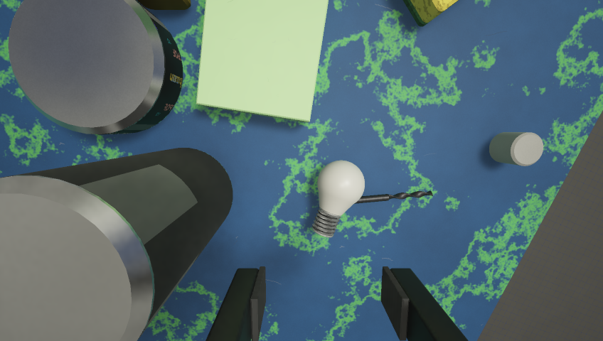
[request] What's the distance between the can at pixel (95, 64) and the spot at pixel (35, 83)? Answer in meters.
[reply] 0.035 meters
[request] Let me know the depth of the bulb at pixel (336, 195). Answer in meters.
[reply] 0.169 meters
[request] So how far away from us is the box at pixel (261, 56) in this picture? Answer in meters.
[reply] 0.159 meters
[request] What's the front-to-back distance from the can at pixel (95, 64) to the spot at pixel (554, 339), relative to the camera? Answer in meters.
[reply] 0.880 meters
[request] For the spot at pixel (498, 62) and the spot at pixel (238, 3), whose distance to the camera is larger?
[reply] the spot at pixel (498, 62)
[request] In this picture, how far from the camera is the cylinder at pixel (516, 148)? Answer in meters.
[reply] 0.178 meters
